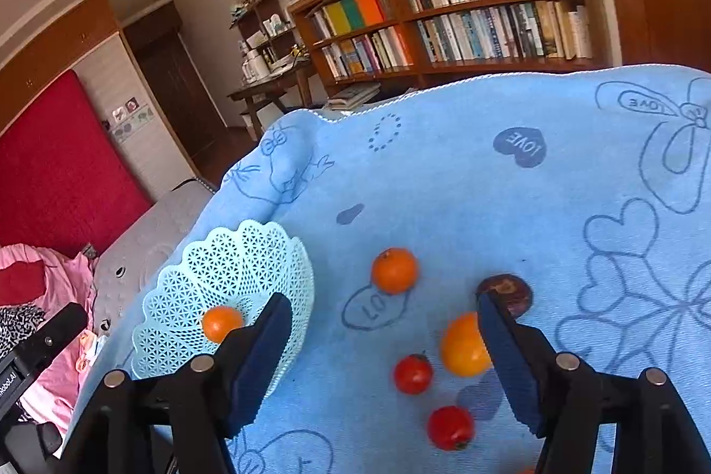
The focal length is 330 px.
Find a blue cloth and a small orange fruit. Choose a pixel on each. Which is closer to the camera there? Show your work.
Blue cloth: at (659, 230), depth ≈ 20.4 cm
Small orange fruit: at (394, 266), depth ≈ 26.4 cm
Depths: 20.4 < 26.4
Closer: blue cloth
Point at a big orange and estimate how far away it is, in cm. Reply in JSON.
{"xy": [463, 351], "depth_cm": 18.8}
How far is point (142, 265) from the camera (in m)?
1.34
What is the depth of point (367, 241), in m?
0.33
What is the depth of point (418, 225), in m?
0.32
